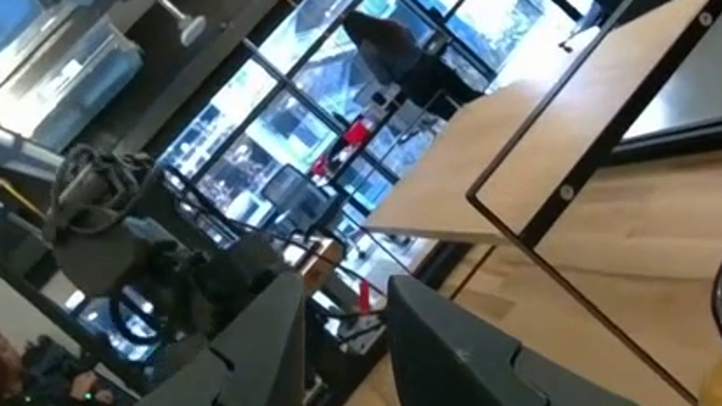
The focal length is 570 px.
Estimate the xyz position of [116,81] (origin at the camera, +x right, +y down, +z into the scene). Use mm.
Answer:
(-1921, -954, 4292)

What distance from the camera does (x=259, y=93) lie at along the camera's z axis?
451.4 cm

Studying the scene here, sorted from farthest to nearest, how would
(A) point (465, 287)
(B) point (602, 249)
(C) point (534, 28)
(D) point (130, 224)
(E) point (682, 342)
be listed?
(C) point (534, 28) → (A) point (465, 287) → (B) point (602, 249) → (D) point (130, 224) → (E) point (682, 342)

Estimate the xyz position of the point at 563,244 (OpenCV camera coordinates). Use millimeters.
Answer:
(205, 42, 602)

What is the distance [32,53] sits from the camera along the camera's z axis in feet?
10.991

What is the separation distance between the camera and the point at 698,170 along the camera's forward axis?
51.2cm

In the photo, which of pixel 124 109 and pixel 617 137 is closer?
pixel 617 137

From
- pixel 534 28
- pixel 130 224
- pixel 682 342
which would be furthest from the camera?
pixel 534 28

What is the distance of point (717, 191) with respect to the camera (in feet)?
1.542

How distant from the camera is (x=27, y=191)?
381.4cm

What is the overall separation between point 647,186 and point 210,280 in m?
0.412

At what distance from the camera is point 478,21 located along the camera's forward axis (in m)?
4.362

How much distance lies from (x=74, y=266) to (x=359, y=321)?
1.495ft

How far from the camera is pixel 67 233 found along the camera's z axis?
1.466 ft

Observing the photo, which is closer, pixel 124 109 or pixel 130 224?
pixel 130 224

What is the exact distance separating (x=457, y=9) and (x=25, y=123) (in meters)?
3.200

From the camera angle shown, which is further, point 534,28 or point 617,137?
point 534,28

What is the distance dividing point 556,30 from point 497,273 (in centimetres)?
395.8

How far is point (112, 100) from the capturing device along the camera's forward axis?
440.8cm

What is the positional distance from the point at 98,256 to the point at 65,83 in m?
3.809

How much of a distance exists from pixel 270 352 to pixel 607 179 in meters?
0.621

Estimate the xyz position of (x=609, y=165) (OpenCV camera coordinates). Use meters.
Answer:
(0.268, -0.041, 0.646)

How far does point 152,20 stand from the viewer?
438.8cm
